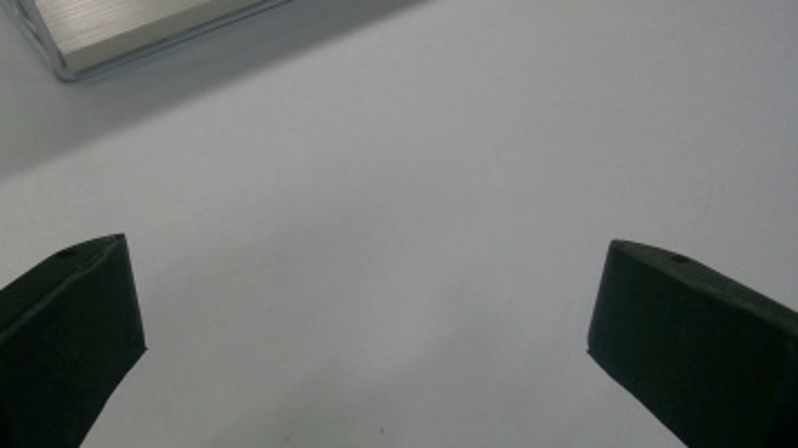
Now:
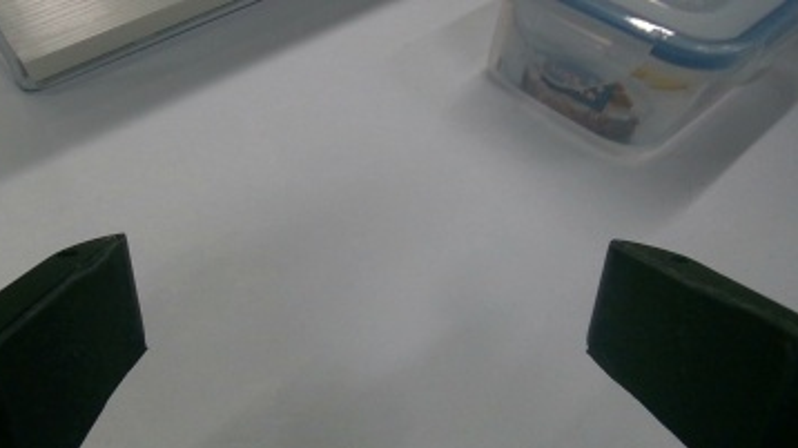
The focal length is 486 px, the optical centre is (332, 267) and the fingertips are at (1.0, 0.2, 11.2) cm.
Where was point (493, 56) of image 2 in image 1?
[519, 58]
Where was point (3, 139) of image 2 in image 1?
[41, 126]
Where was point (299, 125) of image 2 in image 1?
[325, 122]
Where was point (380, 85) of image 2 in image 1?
[406, 84]
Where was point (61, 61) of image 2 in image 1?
[98, 53]
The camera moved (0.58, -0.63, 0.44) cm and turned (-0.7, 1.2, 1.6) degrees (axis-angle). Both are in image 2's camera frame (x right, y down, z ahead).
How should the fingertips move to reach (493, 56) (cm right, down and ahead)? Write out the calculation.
Same point in image 1: (519, 58)
Lens distortion: small
Without the rotation = (519, 58) rotated by (0.7, -1.2, -1.6) degrees = (502, 48)
Parallax in x = 502 − 493 = 9 px, too small to triangulate
Depth by eye ≈ 22.0 cm
Right of the camera = (x − centre x) × depth / focal length = (493 − 332) × 22.0 / 486 = 7.3 cm
Down from the camera = (y − centre y) × depth / focal length = (56 − 267) × 22.0 / 486 = -9.6 cm
From the fingertips = (right, down, depth) − fingertips = (7.3, -9.6, 22.0) − (1.0, 0.2, 11.2) = (6.3, -9.8, 10.8) cm
Would closing now pinch that exact spot? no
